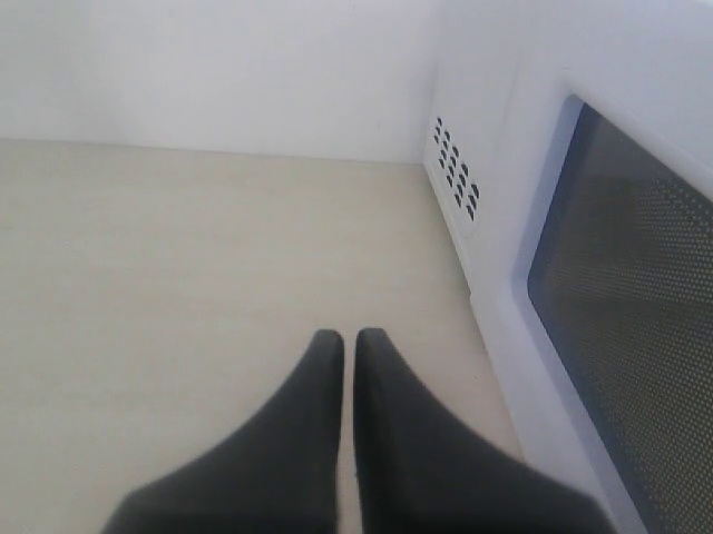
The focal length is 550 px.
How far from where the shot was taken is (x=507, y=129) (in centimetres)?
37.8

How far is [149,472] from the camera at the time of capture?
0.297 m

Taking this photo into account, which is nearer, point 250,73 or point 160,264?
point 160,264

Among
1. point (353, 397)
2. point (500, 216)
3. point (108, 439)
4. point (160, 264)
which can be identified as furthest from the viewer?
point (160, 264)

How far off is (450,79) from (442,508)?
526mm

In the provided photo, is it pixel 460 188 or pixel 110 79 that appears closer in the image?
pixel 460 188

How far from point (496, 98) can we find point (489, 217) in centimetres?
8.7

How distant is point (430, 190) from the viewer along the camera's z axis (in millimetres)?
621

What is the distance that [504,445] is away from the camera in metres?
0.333

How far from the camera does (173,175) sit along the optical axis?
0.594m

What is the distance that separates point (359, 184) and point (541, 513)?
1.888 feet

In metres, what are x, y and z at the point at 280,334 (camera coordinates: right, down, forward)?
(-0.054, 0.067, 0.398)

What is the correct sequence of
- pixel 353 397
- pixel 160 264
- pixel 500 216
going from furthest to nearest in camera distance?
pixel 160 264 → pixel 500 216 → pixel 353 397

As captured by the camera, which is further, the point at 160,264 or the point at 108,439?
the point at 160,264

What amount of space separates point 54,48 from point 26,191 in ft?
0.495

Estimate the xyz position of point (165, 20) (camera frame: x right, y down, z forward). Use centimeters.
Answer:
(-18.8, -22.1, 55.0)

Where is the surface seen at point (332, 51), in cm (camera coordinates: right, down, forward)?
(-2.3, -19.9, 57.4)

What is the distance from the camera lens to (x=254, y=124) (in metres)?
0.621

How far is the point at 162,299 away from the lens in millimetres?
418

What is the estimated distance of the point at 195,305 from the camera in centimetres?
41.7

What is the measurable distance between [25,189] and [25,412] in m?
0.295

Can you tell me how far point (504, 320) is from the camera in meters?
0.371

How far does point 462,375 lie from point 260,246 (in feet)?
0.704
